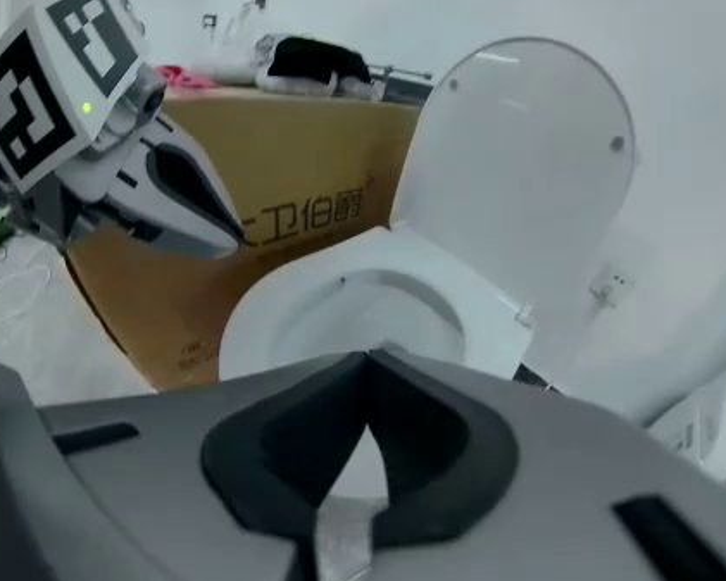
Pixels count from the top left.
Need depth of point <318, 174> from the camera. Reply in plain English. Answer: Approximately 46.2 cm.
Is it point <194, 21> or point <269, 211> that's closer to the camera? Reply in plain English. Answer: That's point <269, 211>.
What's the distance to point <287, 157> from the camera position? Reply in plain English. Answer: The depth is 39.3 cm.
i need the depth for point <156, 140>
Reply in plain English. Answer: Close to 13.2 cm.
